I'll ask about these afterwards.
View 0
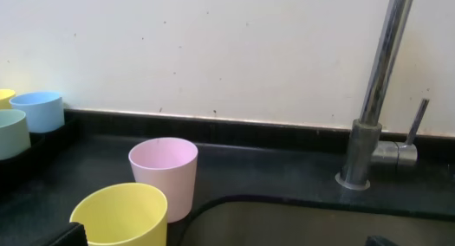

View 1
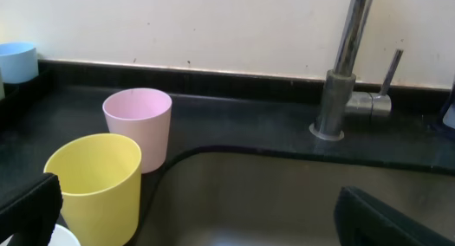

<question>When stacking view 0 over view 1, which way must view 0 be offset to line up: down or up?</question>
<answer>up</answer>
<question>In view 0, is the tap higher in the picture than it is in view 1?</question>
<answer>no</answer>
